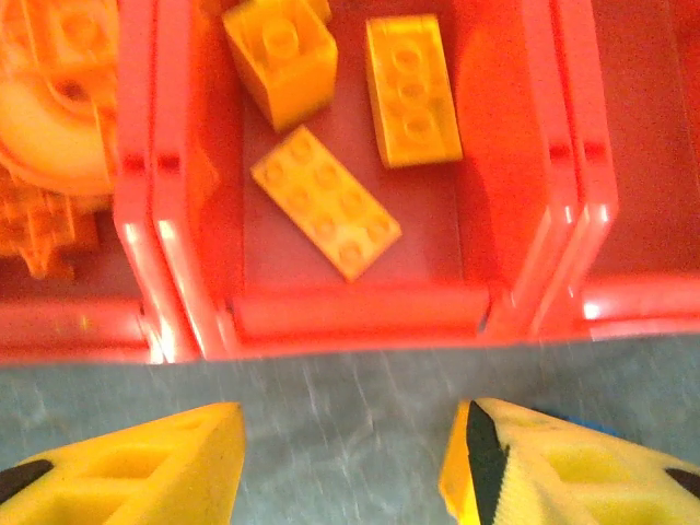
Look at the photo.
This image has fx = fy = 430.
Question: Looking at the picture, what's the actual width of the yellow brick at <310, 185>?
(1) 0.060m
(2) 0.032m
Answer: 2

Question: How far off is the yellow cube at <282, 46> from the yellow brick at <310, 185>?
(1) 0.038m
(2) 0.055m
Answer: 2

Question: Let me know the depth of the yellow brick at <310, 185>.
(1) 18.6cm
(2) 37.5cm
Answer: 1

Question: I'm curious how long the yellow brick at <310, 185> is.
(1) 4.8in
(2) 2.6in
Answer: 2

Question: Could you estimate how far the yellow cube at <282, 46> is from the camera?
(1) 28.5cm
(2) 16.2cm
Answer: 2

